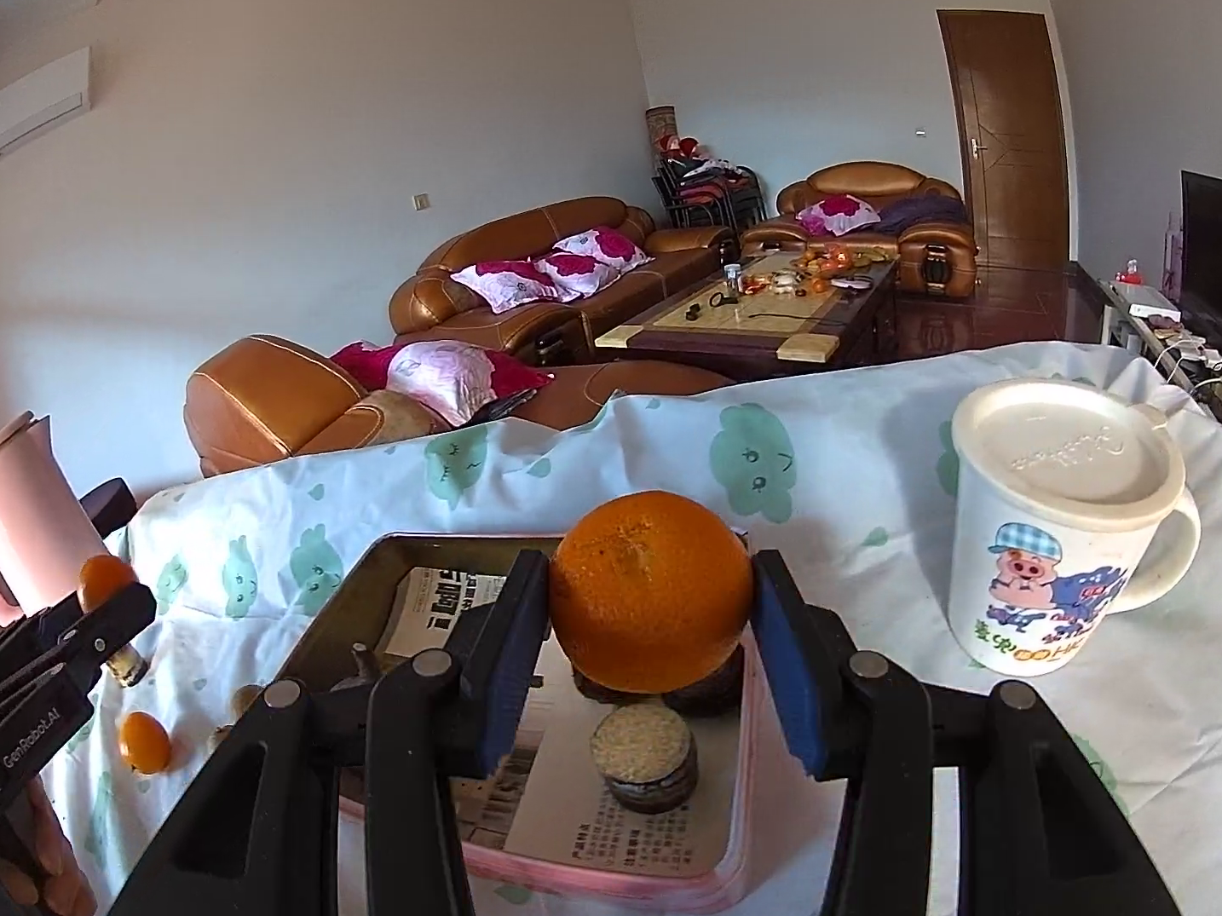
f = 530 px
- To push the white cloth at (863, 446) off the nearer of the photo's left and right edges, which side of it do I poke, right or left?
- Left
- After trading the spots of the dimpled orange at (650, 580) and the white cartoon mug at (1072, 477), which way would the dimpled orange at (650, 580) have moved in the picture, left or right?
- Right
